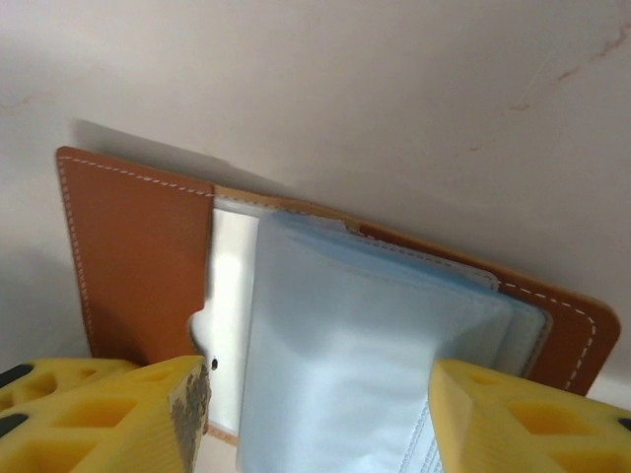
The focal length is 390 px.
does the camera sit more than 330 mm from the point at <161, 327>
(yes/no) -> no
Is the point at <46, 410> more in the foreground than the point at <309, 381>? (yes/no) -> yes
Is the point at <190, 354> out past 300 mm from the camera? (yes/no) -> no
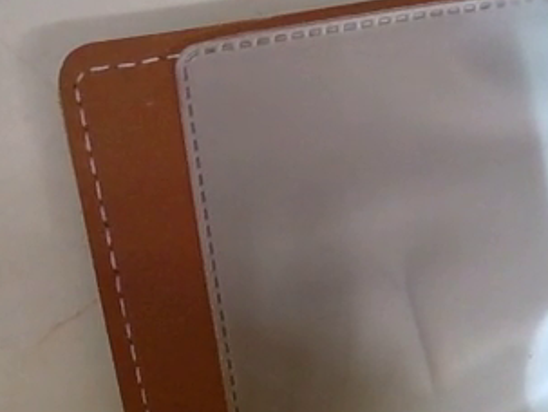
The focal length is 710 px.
does the camera sit more than 41 mm from the point at <283, 387>
(yes/no) -> yes
Is the point at <521, 58> out past 59 mm from the camera? (yes/no) -> yes
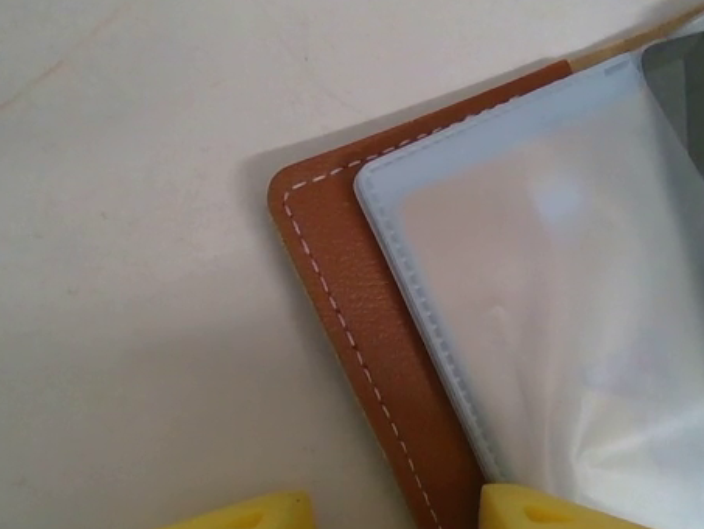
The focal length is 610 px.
does the camera sit more than 50 mm from the point at <693, 476>
(yes/no) -> yes
Is the point at <398, 506> out past 44 mm from the camera? (yes/no) -> yes
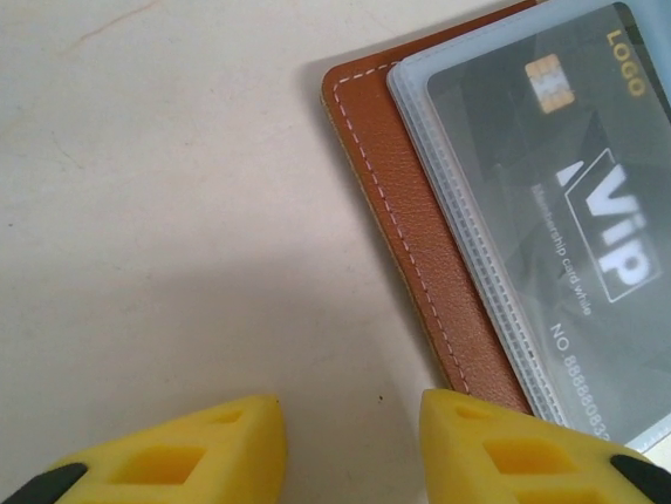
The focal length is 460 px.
does the camera sit more than 41 mm from the point at <170, 393>
(yes/no) -> yes
Is the point at <528, 450> out past 200 mm from the camera? (yes/no) -> no
